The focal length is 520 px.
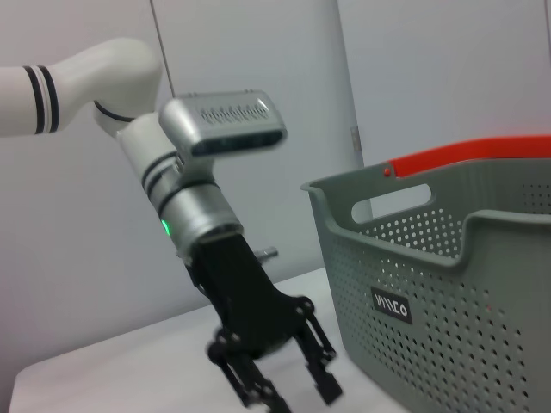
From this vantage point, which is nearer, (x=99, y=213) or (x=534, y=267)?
(x=534, y=267)

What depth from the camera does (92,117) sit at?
2.552 ft

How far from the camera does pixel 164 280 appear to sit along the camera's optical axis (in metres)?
0.85

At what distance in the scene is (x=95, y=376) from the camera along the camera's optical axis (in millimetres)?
677

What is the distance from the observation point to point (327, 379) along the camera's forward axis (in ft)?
1.46

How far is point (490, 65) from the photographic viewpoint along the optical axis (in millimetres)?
623

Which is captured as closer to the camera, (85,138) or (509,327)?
(509,327)

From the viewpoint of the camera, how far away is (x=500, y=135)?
632mm

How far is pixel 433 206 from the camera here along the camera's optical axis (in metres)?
0.64

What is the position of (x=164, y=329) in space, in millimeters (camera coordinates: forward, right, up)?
(791, -176, -181)

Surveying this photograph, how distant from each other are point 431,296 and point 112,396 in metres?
0.41

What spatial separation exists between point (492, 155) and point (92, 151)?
0.56m

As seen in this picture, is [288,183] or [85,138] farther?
[288,183]

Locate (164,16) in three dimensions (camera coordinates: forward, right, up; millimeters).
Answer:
(795, -175, 291)

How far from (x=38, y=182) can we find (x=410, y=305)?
0.58 metres

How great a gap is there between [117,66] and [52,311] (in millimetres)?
440

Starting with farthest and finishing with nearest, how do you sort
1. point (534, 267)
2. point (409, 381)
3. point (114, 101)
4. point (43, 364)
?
1. point (43, 364)
2. point (114, 101)
3. point (409, 381)
4. point (534, 267)

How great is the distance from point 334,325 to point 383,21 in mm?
448

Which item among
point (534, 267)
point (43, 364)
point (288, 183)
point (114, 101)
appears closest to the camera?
point (534, 267)

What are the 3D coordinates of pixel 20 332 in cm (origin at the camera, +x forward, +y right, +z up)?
(77.3, -38.2, -18.1)

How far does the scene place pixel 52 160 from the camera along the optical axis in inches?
30.17

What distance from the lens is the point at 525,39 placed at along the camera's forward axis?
0.57 m

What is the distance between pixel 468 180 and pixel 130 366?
19.35 inches
